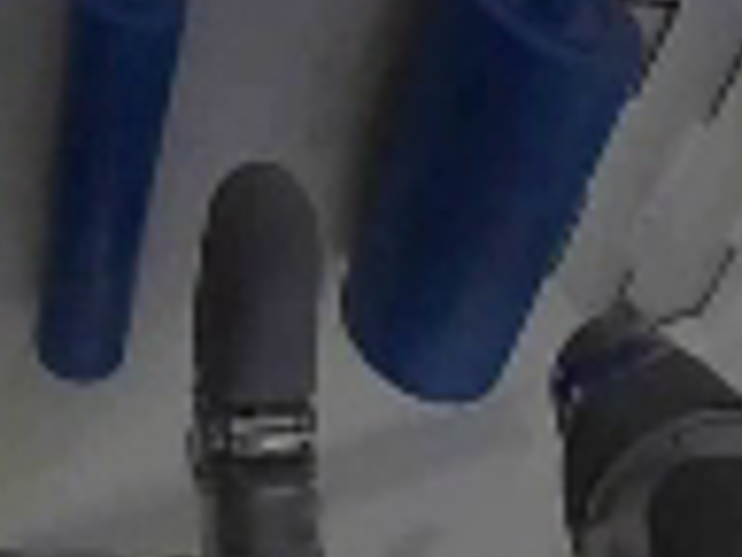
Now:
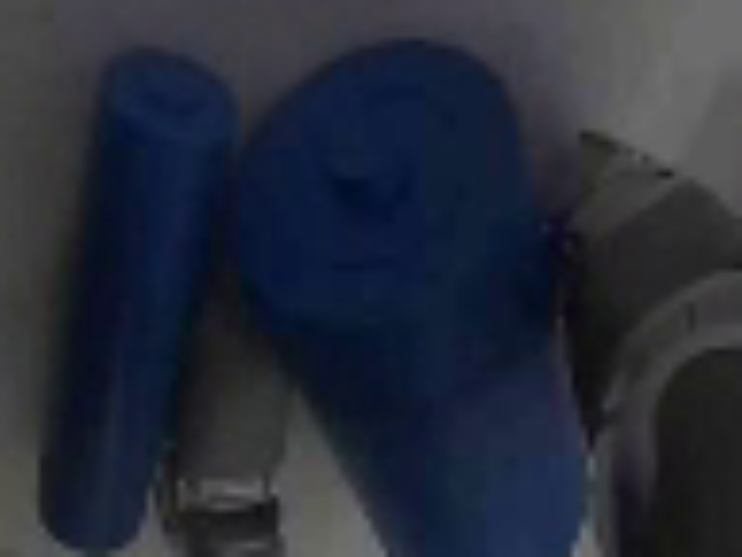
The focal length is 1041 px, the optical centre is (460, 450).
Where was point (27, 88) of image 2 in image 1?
out of view
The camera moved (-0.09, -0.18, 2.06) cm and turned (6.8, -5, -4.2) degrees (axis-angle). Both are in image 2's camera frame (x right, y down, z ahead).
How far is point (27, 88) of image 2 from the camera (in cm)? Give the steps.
Same point in image 1: out of view, so can't triangulate
Depth by eye ~ 8.8 cm
